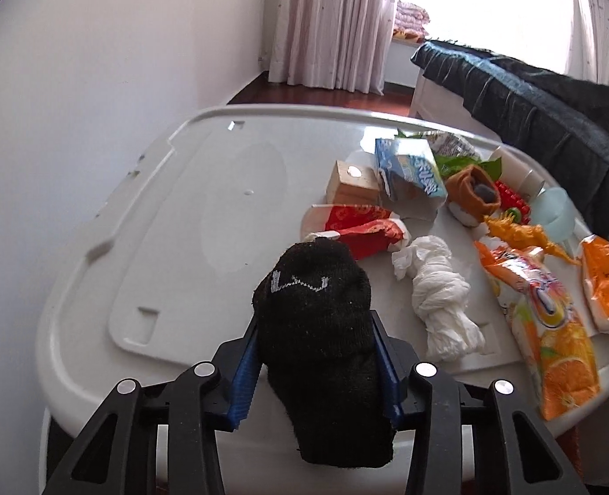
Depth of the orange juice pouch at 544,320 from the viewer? 110 millimetres.
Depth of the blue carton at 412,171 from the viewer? 206 millimetres.
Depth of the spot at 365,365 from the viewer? 88 millimetres.
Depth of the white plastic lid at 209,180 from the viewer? 249 millimetres.
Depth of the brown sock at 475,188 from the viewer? 209 millimetres.
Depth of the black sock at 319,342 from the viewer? 89 millimetres.
